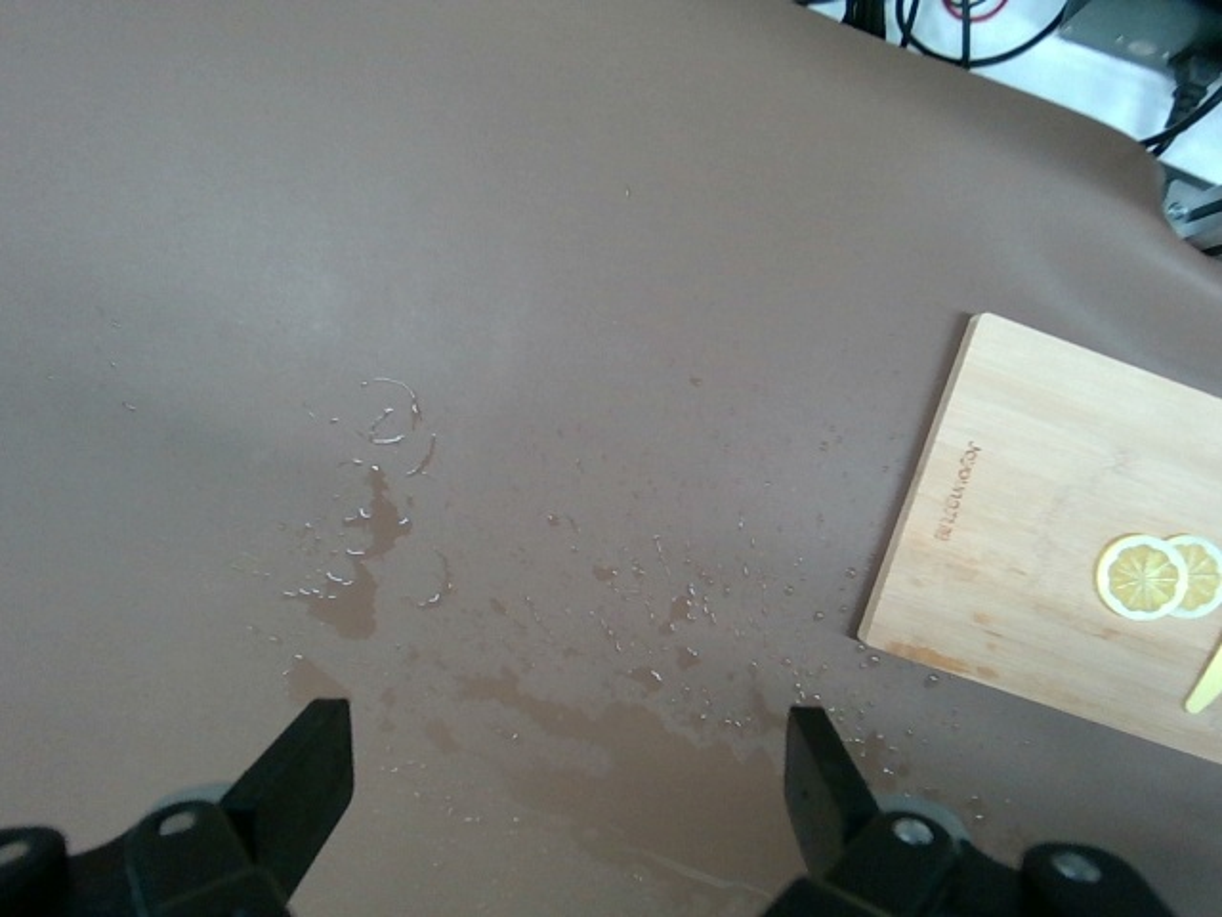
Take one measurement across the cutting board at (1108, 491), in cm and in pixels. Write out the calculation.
Physical size ≈ 23.9 cm
Edges: (1038, 700), (1149, 372)
Size in the image = √((1149 - 1038)² + (700 - 372)²) = 346 px
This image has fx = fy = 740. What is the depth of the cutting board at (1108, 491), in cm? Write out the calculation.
Depth = focal length · physical size / size in the image = 740 · 23.9 / 346 = 51.1 cm
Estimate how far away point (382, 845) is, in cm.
51.3
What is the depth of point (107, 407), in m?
0.494
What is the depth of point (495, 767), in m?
0.514
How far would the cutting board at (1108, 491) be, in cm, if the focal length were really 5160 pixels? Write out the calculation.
Depth = focal length · physical size / size in the image = 5160 · 23.9 / 346 = 356.4 cm
